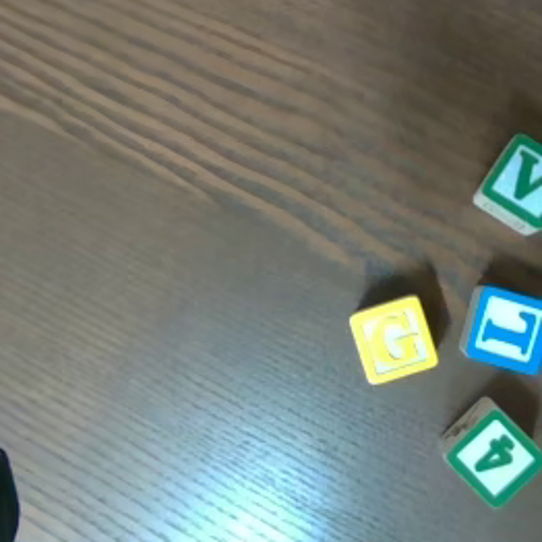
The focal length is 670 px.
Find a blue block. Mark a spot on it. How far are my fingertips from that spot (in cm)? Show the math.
Where the fingertips would meet: pixel (325, 488), depth ≈ 9.5 cm
Blue block: pixel (507, 325), depth ≈ 27.1 cm
Ahead = object depth - fingertip depth = 27.1 - 9.5 = 17.6 cm
Right of the fingertips ≈ 7.2 cm
Down from the fingertips ≈ -0.4 cm
Total distance = √(ahead² + right² + down²) = √(17.6² + 7.2² + (-0.4)²) = 19.0 cm
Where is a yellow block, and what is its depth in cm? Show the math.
Position in the image: (389, 325)
Edge pixels: (358, 351), (429, 329)
Span in pixels = √((429 - 358)² + (351 - 329)²) = 74 px
True span ≈ 3.0 cm
Depth = focal length × true span / span in pixels = 670 × 3.0 / 74 = 27.2 cm
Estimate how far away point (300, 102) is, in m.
0.315
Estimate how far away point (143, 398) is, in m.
0.314
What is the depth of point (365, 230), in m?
0.309
